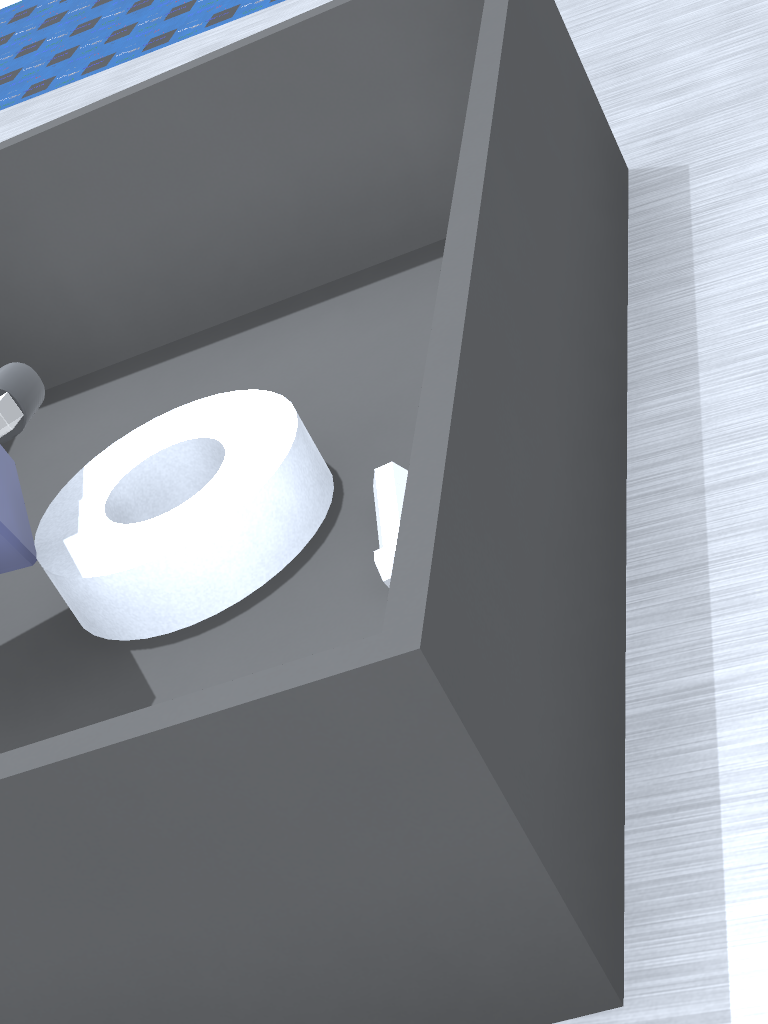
[INFO] depth excess of the surface at (467, 69) over the surface at (233, 546): 0.086 m
[INFO] camera range to the surface at (612, 661): 0.382 m
[INFO] farther item, the surface at (585, 160) vs the surface at (334, 709): The surface at (585, 160)
[INFO] the surface at (26, 330) depth estimate: 0.607 m
